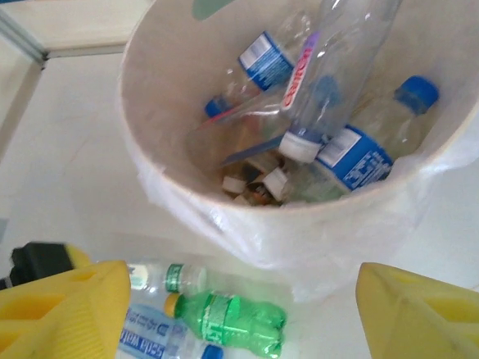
If the blue cap at pixel (422, 88) is struck on the side facing toward the green bottle at pixel (228, 321), which way does it get knocked from the camera's view, left or right?
Answer:
Right.
If the green bottle at pixel (228, 321) were mistakenly moved to exactly where the blue cap at pixel (422, 88) is, would it shift to the right or left?
Answer:
Right.
